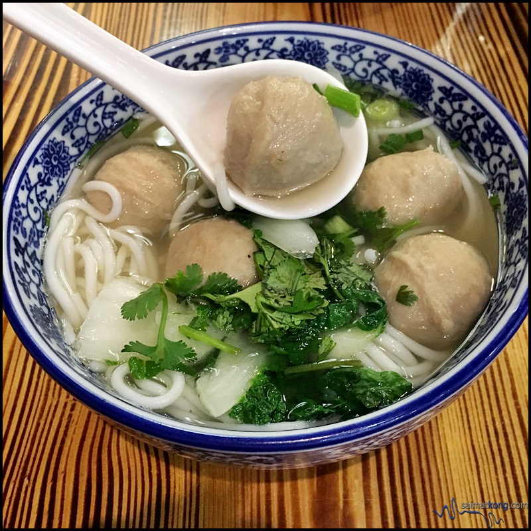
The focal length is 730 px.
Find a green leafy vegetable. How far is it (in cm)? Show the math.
Pixel: (348, 393)
Opposite edges: (287, 405), (408, 381)
Span in pixels = sqrt((408 - 287)**2 + (405 - 381)**2) = 123 px
Real span ~ 4.1 cm
Depth = focal length * real span / span in pixels = 730 * 4.1 / 123 = 24.3 cm
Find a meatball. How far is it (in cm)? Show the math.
Pixel: (281, 137)
Opposite edges: (246, 194), (311, 85)
Span in pixels = sqrt((311 - 246)**2 + (194 - 85)**2) = 127 px
Real span ~ 4.5 cm
Depth = focal length * real span / span in pixels = 730 * 4.5 / 127 = 25.9 cm
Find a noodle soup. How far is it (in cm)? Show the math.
Pixel: (269, 284)
Opposite edges: (50, 287), (495, 277)
Span in pixels = sqrt((495 - 50)**2 + (287 - 277)**2) = 445 px
Real span ~ 15.7 cm
Depth = focal length * real span / span in pixels = 730 * 15.7 / 445 = 25.8 cm
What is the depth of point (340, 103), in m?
0.285
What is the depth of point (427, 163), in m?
0.276
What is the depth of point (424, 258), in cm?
25.7
